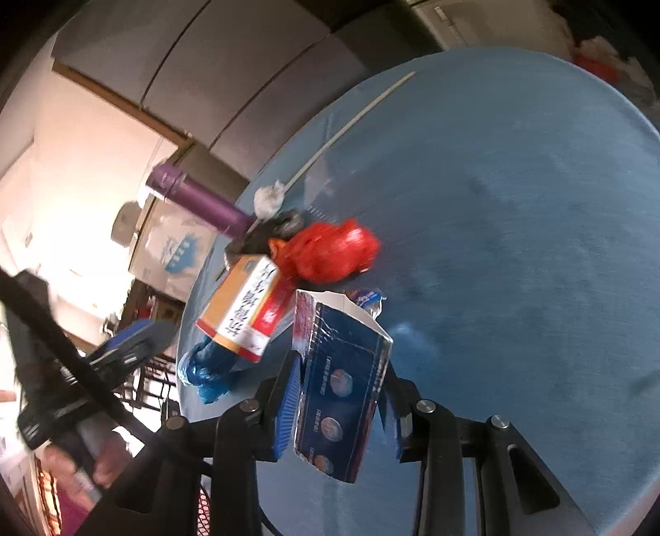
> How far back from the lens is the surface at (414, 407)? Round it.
The estimated depth of the surface at (414, 407) from the camera is 8 centimeters.
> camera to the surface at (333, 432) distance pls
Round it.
From the viewpoint of this photo, the surface at (333, 432) is 10 centimeters away.
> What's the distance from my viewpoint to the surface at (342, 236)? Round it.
The surface at (342, 236) sits 18 centimeters from the camera.
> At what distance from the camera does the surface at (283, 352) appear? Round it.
Seen from the camera, the surface at (283, 352) lies at a depth of 24 centimeters.
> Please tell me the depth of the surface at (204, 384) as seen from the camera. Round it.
The camera's distance to the surface at (204, 384) comes out to 25 centimeters.
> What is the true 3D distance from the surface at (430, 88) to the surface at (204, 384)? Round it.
The surface at (204, 384) lies at a distance from the surface at (430, 88) of about 51 centimeters.
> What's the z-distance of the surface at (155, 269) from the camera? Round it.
From the viewpoint of this photo, the surface at (155, 269) is 139 centimeters away.
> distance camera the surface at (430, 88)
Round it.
The surface at (430, 88) is at a depth of 28 centimeters.
